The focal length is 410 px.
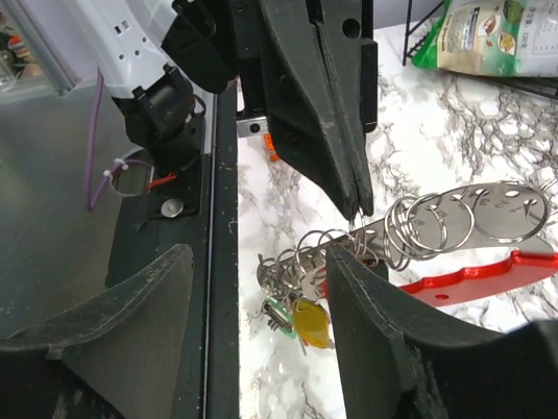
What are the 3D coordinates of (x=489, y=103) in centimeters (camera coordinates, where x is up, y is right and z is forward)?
(14.5, 28.9, 55.7)

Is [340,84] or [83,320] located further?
[340,84]

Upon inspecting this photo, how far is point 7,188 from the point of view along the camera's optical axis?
0.624 meters

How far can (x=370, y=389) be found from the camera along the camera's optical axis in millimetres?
83

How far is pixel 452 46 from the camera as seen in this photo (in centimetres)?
54.3

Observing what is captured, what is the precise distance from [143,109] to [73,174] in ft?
0.757

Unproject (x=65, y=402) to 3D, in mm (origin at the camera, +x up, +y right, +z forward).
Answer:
(-28, -31, 60)

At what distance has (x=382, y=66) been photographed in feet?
2.120

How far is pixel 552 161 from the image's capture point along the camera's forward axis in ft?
1.584

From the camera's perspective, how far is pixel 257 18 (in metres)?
0.185

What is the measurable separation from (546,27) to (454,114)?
140 mm

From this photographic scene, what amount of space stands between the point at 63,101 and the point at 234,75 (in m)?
0.577

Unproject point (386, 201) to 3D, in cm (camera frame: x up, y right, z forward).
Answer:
(1.0, 12.8, 48.9)

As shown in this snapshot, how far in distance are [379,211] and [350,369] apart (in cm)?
39.4

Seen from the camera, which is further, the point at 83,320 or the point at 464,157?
the point at 464,157

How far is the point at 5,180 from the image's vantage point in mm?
635

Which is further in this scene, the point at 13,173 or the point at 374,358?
the point at 13,173

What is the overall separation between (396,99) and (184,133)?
30.9 centimetres

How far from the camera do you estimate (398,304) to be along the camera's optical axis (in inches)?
3.50

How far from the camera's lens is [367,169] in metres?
0.164

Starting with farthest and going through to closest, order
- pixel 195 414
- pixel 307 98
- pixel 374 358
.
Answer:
pixel 195 414, pixel 307 98, pixel 374 358

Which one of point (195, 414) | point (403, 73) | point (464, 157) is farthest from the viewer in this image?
point (403, 73)

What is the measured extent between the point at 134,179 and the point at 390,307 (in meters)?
0.553
